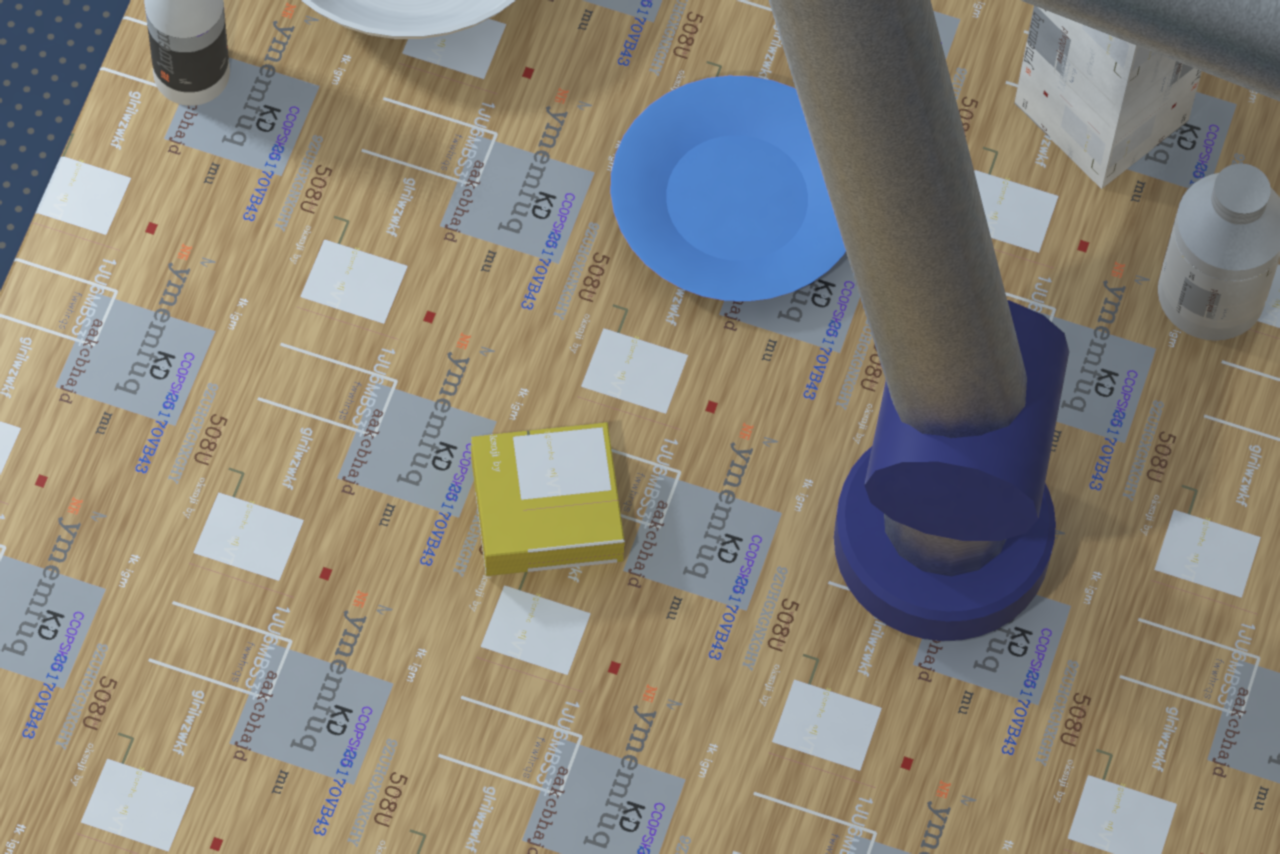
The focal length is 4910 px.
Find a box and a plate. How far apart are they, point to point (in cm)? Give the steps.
Box: pixel (547, 499), depth ~ 262.5 cm
Plate: pixel (726, 191), depth ~ 273.5 cm
Difference across the image ~ 19.6 cm
Depth difference = 273.5 - 262.5 = 11.0 cm
Total distance = sqrt(difference across the image**2 + depth difference**2) = sqrt(19.6**2 + 11.0**2) = 22.5 cm
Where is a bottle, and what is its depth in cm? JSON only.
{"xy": [1222, 254], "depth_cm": 262.8}
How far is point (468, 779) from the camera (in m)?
2.584
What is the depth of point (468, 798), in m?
2.580
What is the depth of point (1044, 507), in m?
2.623
